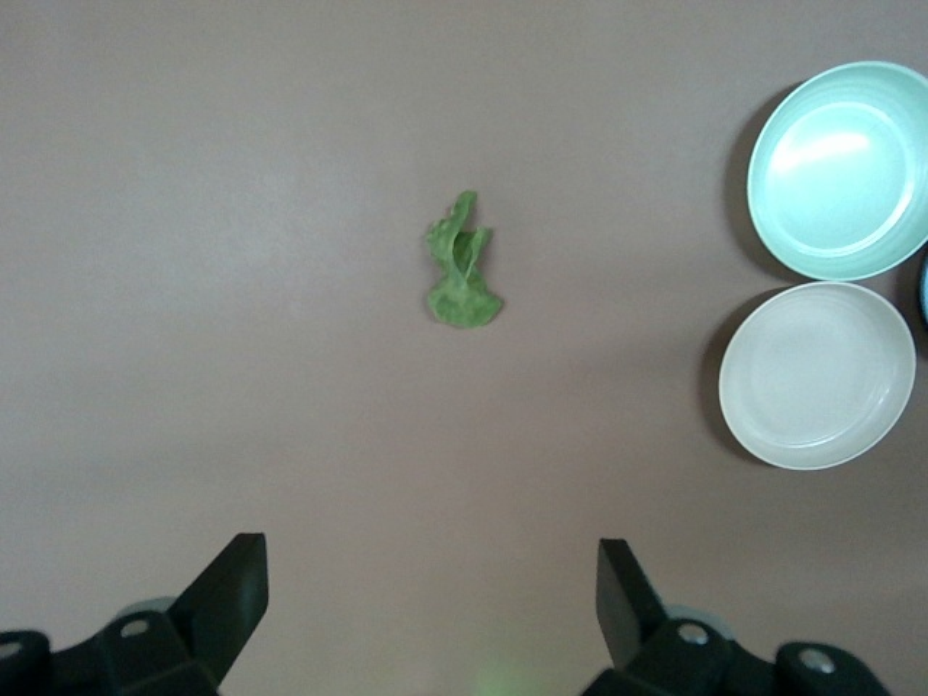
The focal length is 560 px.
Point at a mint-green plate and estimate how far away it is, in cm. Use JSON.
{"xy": [838, 160], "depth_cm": 54.1}
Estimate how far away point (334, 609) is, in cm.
65.0
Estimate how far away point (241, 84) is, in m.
0.54
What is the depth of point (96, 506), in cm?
62.5
